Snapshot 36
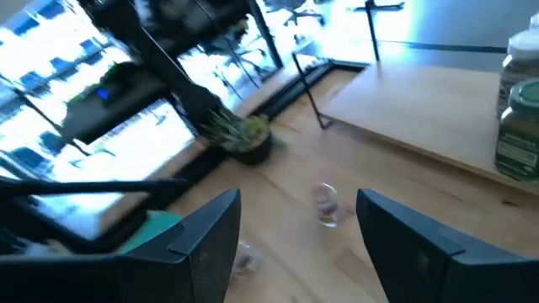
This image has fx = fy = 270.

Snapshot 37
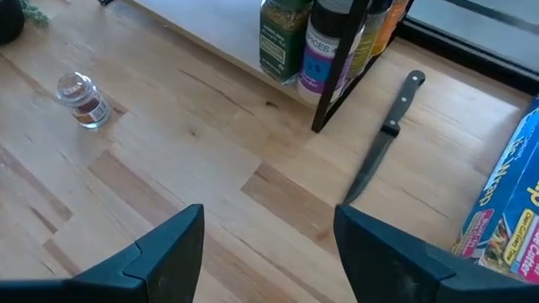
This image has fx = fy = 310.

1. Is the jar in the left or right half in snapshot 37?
left
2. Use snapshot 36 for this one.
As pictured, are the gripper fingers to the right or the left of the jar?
left
